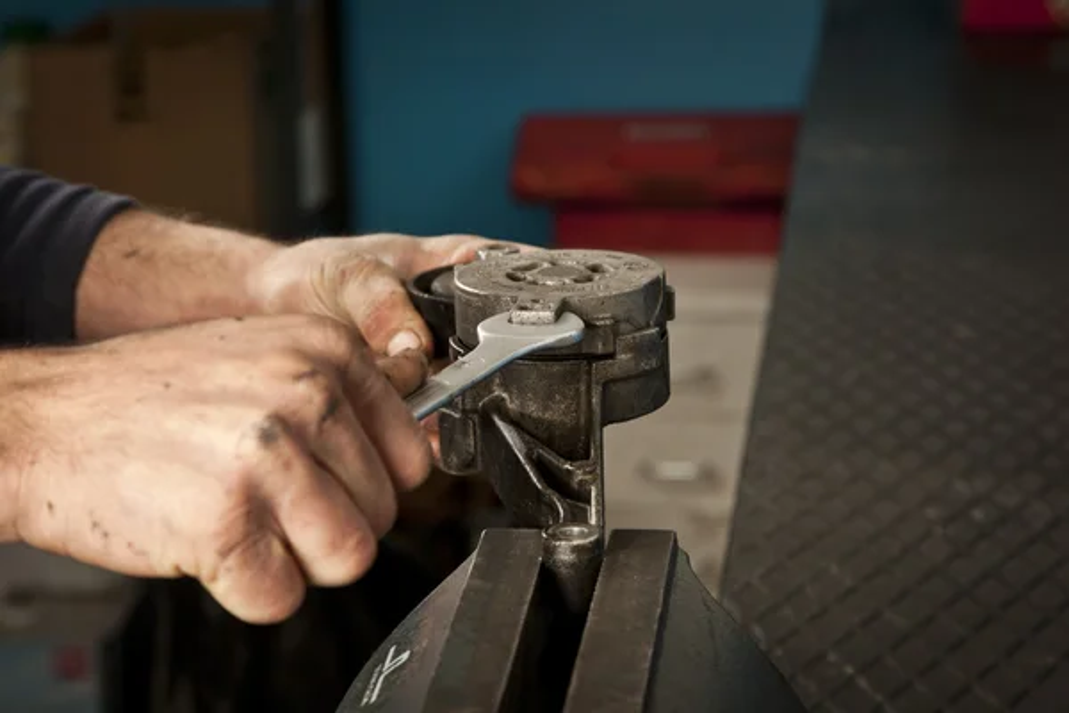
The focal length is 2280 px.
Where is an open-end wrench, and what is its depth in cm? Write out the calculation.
Pixel: (492, 357)
Edge pixels: (407, 401), (572, 314)
Span in the image = √((572 − 407)² + (401 − 314)²) = 187 px
Real span ≈ 8.2 cm
Distance from the camera = focal length × real span ÷ span in the image = 2280 × 8.2 ÷ 187 = 100.0 cm
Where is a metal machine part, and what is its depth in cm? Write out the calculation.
Pixel: (560, 382)
Edge pixels: (514, 521), (595, 254)
Span in the image = √((595 − 514)² + (521 − 254)²) = 279 px
Real span ≈ 12.5 cm
Distance from the camera = focal length × real span ÷ span in the image = 2280 × 12.5 ÷ 279 = 102.2 cm
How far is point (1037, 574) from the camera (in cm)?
119.0
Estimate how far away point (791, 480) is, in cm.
128.2
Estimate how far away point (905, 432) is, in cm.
134.3
